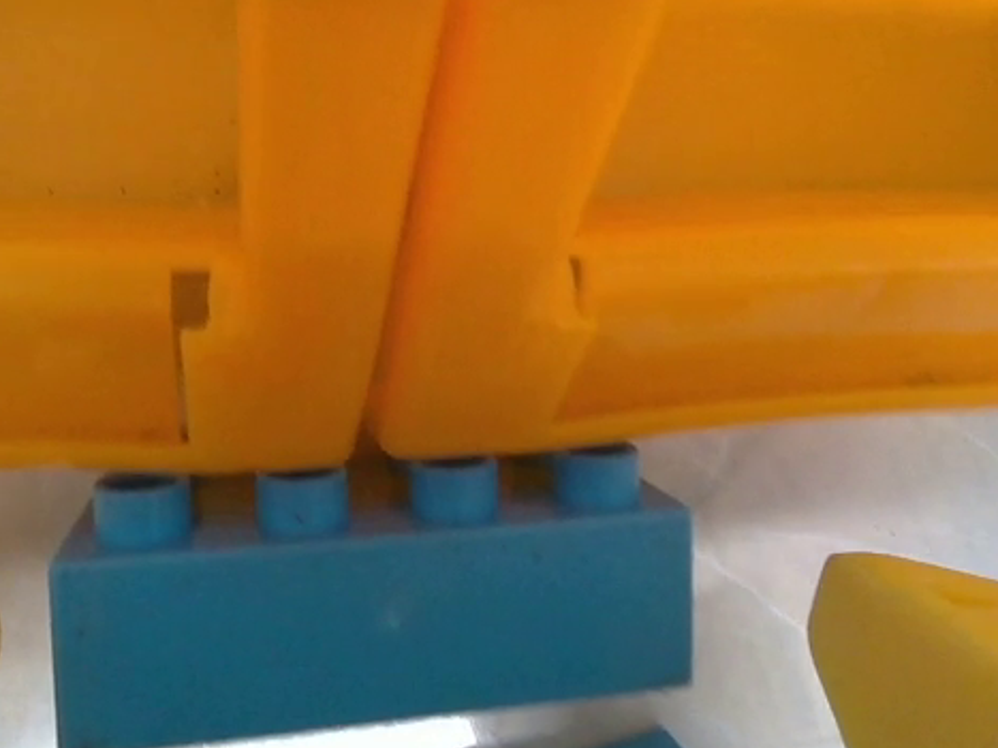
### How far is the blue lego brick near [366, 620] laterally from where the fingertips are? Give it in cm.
left: 0.4 cm

